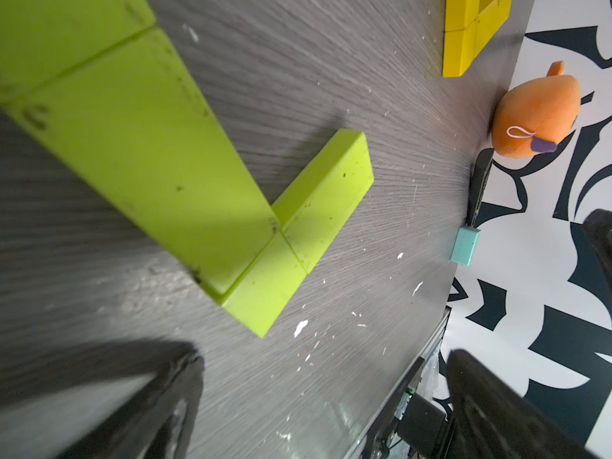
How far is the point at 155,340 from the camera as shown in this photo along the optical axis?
0.278ft

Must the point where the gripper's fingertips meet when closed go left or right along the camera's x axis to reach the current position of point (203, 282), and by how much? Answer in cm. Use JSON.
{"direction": "left", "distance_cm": 3.4}

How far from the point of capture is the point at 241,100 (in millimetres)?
82

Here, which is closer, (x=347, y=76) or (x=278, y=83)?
(x=278, y=83)

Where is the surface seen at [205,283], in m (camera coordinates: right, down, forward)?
(-0.029, 0.014, 0.076)

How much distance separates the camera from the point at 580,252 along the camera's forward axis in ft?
1.502

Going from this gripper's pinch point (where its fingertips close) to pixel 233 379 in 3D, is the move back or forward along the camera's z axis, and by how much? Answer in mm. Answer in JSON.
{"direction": "forward", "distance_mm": 21}

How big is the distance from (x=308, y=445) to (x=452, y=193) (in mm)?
316

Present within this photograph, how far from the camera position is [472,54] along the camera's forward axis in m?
0.198

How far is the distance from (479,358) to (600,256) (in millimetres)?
546

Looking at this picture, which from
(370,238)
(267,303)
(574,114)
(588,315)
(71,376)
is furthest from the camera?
(588,315)

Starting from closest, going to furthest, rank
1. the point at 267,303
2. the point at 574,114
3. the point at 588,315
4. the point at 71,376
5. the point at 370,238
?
the point at 71,376 → the point at 267,303 → the point at 370,238 → the point at 574,114 → the point at 588,315

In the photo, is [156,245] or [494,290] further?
[494,290]

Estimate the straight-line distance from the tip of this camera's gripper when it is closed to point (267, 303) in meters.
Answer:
0.029

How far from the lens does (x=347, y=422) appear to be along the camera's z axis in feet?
0.853

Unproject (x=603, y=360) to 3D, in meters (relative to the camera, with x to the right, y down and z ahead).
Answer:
(0.552, 0.228, 0.455)

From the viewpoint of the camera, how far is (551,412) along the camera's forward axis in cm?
51.3

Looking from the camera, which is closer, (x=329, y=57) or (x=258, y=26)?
(x=258, y=26)

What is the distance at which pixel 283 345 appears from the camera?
0.456 ft

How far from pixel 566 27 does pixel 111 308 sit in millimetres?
739

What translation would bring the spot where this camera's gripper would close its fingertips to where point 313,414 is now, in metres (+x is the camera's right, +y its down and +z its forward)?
(0.000, 0.079, 0.095)

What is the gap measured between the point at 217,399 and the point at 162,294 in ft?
0.194

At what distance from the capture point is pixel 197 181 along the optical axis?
2.56 inches

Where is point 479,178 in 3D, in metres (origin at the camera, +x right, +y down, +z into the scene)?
(0.276, -0.075, 0.390)

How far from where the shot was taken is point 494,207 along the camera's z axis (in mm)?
537

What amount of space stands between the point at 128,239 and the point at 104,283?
0.012 meters

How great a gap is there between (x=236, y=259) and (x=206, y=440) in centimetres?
8.7
